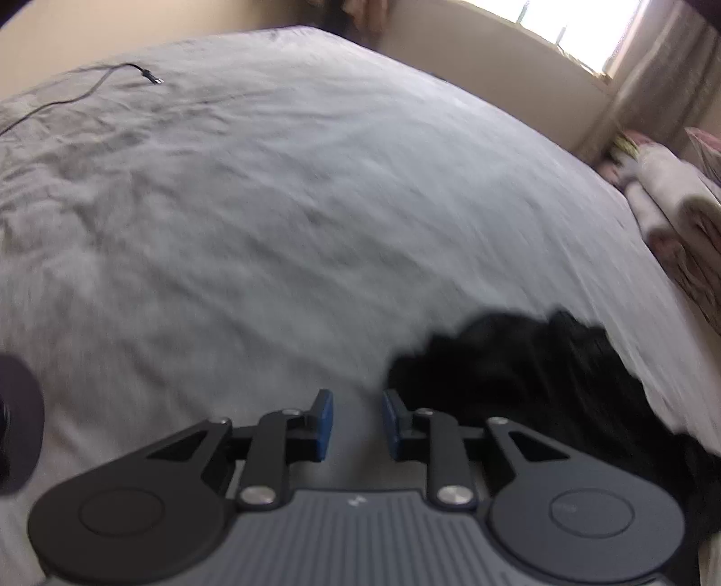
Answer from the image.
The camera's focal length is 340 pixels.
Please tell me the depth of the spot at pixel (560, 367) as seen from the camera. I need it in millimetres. Approximately 226 mm
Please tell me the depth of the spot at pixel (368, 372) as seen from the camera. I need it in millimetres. Approximately 187 mm
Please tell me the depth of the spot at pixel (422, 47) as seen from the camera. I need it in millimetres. Approximately 1595 mm
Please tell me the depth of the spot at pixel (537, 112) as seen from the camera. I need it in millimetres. Approximately 1589 mm
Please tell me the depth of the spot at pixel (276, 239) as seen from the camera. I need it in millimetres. Approximately 227 mm
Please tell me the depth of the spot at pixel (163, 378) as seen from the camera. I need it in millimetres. Approximately 147 mm
